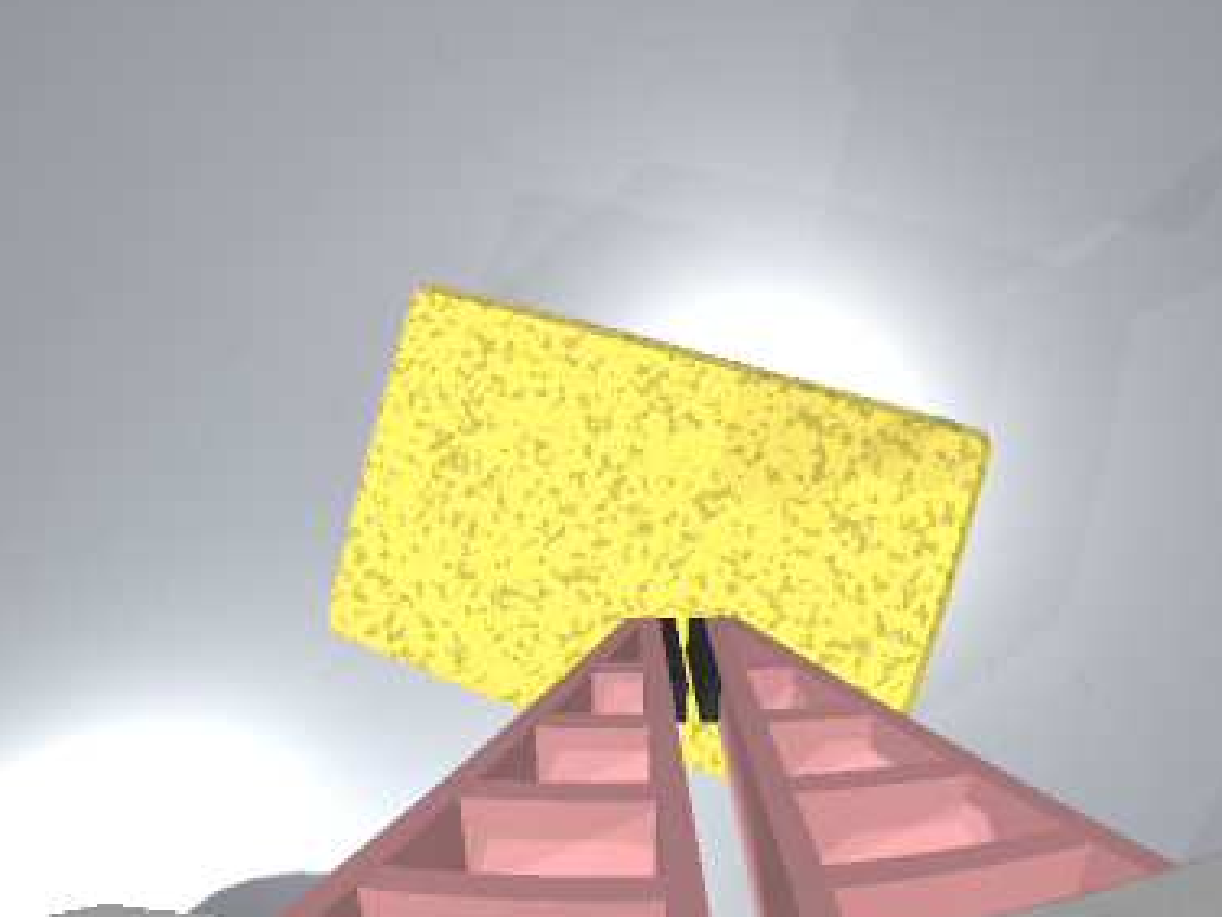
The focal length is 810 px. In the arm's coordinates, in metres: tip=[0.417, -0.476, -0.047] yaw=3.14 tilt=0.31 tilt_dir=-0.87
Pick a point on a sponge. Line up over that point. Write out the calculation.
Sponge: pixel (641, 508)
Where the gripper would land: (696, 608)
Offset right in the picture ≈ -0.009 m
Offset up in the picture ≈ 0.017 m
Picture right, in the arm's axes = (cos(yaw), sin(yaw)) = (cos(3.14), sin(3.14)) = (-1.000, 0.002)
Picture up, in the arm's axes = (-sin(yaw), cos(yaw)) = (-0.002, -1.000)
Move = offset right × picture right + offset up × picture up = -0.009 × (-1.000, 0.002) + 0.017 × (-0.002, -1.000) = (0.009, -0.017) m
Goal = tip + move = (0.417, -0.476) + (0.009, -0.017) = (0.426, -0.493) m
Length of the move = √(0.009² + (-0.017)²) = 0.019 m
Lined up before moving (within 0.02 m)? 0.019 < 0.02, so yes
